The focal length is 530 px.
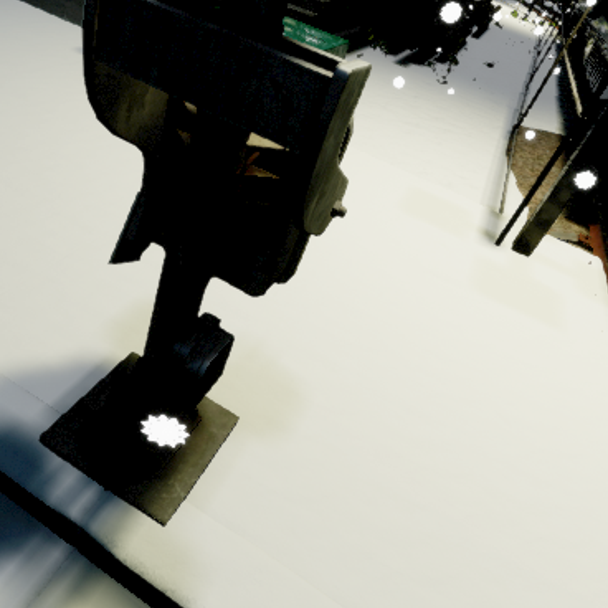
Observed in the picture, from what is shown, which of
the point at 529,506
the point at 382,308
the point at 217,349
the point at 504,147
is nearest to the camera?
the point at 217,349

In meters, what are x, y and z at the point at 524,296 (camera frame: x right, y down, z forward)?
(1.88, -0.09, 4.90)

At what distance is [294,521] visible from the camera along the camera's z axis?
2.52 metres

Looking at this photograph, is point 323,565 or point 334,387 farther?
point 334,387

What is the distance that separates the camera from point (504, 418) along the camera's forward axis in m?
3.60

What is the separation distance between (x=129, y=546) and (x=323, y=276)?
96.3 inches

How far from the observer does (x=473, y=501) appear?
2985 mm

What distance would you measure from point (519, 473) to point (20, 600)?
262 cm

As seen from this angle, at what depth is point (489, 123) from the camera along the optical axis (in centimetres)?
1003

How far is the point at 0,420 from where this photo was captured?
2.30 m

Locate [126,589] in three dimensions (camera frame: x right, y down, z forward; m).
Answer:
(-0.75, 1.19, 2.23)

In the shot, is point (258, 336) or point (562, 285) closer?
point (258, 336)

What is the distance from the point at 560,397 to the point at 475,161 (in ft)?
16.2

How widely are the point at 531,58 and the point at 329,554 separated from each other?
795 inches

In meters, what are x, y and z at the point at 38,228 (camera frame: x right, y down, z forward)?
(-1.82, -0.52, 3.40)

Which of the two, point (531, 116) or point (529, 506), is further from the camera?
point (531, 116)

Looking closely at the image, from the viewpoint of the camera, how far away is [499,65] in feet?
51.3

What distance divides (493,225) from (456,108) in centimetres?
519

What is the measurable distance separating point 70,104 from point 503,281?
14.7 ft

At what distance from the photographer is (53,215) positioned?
3.55 metres

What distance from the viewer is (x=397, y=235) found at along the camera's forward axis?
5017 mm

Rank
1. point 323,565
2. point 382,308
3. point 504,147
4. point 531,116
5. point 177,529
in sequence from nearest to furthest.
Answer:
1. point 177,529
2. point 323,565
3. point 382,308
4. point 504,147
5. point 531,116

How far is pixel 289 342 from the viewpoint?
3423 millimetres
